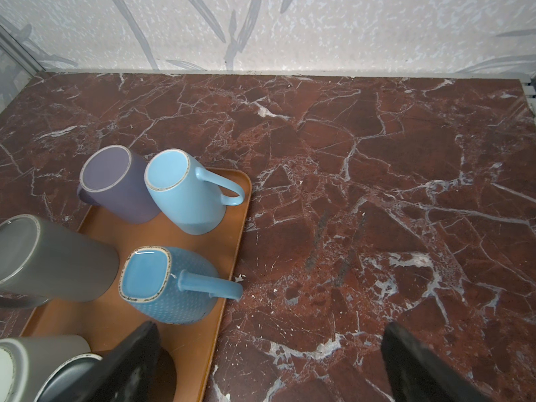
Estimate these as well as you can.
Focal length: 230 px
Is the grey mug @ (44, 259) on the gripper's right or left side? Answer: Left.
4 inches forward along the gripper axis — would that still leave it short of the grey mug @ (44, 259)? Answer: Yep.
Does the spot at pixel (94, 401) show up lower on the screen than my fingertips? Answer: Yep.
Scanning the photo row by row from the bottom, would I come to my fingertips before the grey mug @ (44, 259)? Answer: Yep.
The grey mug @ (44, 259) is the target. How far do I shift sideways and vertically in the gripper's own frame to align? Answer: Left: 9.4 inches, down: 2.9 inches.
